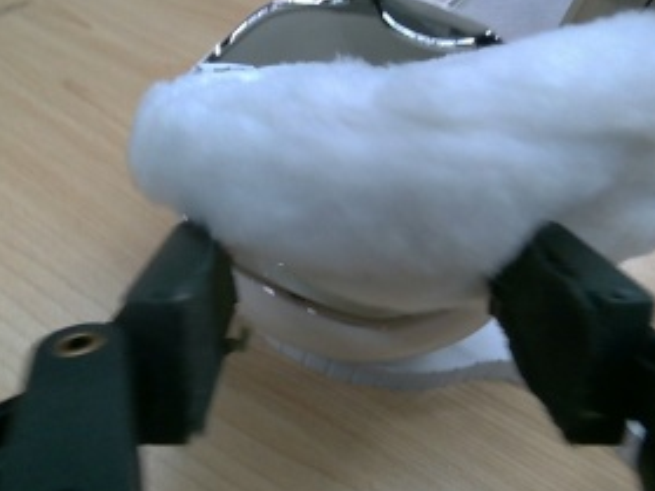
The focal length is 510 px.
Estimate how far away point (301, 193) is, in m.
0.085
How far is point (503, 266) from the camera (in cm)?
9.0
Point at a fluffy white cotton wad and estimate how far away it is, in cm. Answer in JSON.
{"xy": [435, 156], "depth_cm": 8.2}
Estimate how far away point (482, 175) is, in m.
0.082
